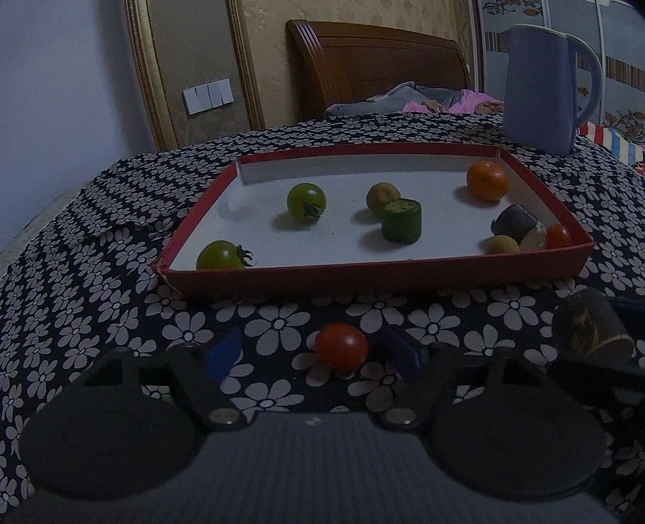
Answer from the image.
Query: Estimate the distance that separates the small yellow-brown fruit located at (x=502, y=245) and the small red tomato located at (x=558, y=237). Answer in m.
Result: 0.062 meters
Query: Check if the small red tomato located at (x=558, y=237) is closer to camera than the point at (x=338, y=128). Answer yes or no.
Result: yes
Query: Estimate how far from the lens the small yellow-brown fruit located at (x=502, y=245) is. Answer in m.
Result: 0.174 meters
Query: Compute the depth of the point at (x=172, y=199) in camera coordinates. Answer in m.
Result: 0.362 meters
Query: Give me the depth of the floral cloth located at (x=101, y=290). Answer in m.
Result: 0.227 meters
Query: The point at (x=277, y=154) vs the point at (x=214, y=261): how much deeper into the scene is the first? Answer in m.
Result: 0.130 meters
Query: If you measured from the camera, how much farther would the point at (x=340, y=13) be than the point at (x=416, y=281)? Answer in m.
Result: 0.927 meters
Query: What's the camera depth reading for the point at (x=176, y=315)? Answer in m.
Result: 0.190 meters
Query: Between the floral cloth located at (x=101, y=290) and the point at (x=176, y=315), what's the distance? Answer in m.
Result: 0.108 meters
